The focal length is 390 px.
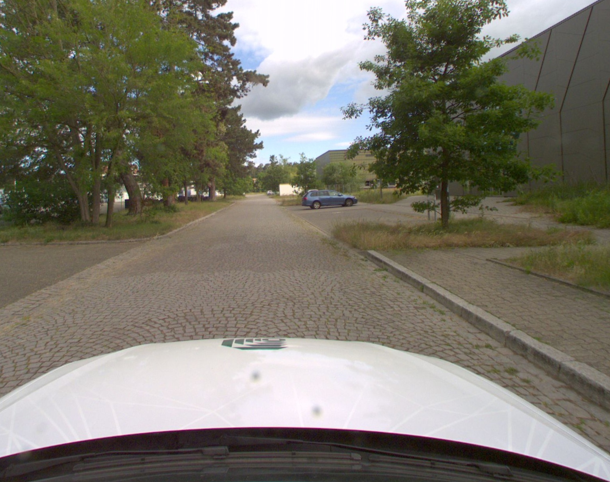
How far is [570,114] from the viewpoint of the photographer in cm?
2336

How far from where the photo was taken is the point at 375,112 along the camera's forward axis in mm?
10910

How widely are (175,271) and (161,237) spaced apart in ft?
23.3

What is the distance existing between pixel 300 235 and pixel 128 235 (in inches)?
244

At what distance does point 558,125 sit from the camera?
2427 cm

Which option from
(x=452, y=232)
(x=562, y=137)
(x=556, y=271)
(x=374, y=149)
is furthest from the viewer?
(x=562, y=137)

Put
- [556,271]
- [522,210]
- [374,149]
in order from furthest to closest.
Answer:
[522,210], [374,149], [556,271]

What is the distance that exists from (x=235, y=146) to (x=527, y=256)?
42.4 m

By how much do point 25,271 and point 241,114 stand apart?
5032 centimetres

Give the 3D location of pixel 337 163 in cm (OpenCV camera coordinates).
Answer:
(611, -1555, 7915)

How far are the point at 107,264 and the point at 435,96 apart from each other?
366 inches

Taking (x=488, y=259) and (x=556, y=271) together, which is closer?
(x=556, y=271)

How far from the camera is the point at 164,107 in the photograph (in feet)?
37.6

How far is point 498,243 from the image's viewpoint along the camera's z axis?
932cm

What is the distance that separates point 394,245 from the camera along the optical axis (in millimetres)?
9523

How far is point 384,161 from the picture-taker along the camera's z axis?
12.1 metres

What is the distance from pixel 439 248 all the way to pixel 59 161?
17.6 metres

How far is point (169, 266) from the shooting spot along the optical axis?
822 cm

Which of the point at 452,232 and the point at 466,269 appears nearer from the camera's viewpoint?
the point at 466,269

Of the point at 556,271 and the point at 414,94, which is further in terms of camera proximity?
the point at 414,94

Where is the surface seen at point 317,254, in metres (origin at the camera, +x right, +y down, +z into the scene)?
(0.23, 0.30, 9.35)

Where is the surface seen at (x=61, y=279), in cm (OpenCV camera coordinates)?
(-489, 79, 736)

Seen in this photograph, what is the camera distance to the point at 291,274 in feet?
23.4
